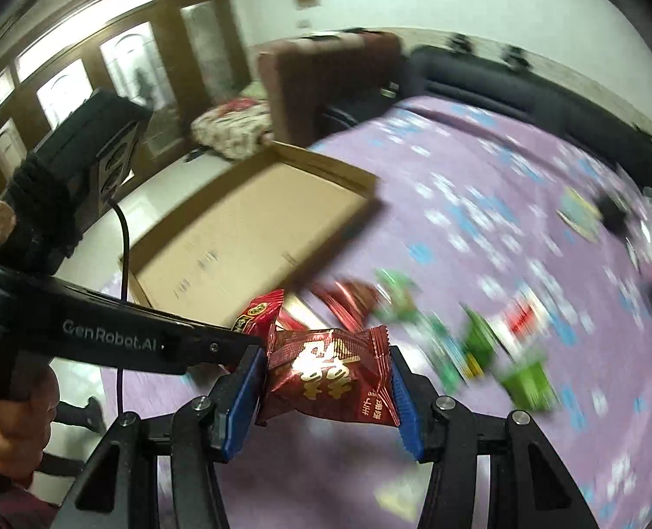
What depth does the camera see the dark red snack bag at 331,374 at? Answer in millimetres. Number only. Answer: 93
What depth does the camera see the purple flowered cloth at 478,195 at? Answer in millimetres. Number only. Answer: 326
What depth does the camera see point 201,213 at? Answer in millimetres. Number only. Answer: 353
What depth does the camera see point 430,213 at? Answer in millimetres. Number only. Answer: 312
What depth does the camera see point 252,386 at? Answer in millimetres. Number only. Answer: 91
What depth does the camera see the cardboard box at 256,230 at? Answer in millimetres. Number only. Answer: 321
